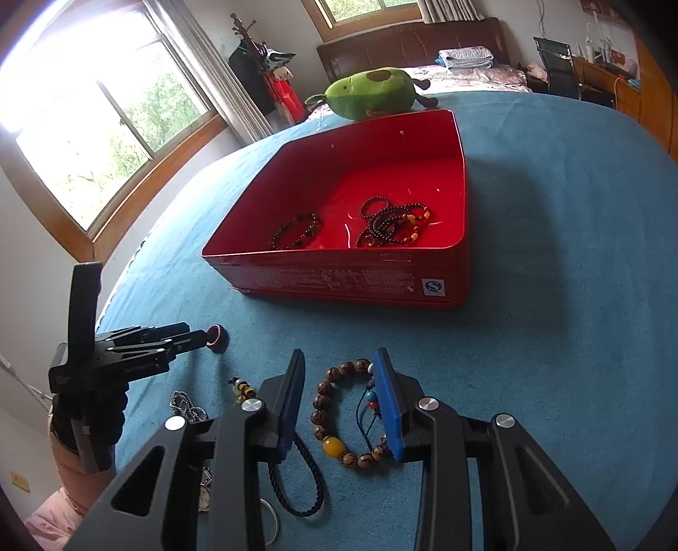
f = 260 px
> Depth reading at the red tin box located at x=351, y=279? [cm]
18.8
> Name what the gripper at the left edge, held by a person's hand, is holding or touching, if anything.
A small, dark, round ring-like object at its tip
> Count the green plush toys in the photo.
There is one green plush toy.
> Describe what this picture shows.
A bedroom with a blue cloth-covered surface holding a red box of beaded bracelets, a green plush toy and more jewelry, with a black gripper in front and another gripper held at the left.
